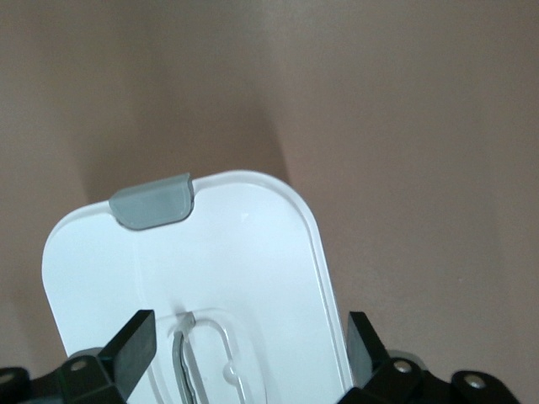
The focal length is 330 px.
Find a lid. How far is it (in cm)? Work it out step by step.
Position in the image: (232, 278)
Edge pixels: (60, 333), (328, 274)
Apparent span = sqrt((328 - 60)^2 + (333 - 274)^2) = 274 px
Real span: about 23.5 cm
Depth = focal length * real span / apparent span = 330 * 23.5 / 274 = 28.3 cm
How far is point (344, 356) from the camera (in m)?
0.27
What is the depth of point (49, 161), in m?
0.41
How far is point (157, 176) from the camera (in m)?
0.40
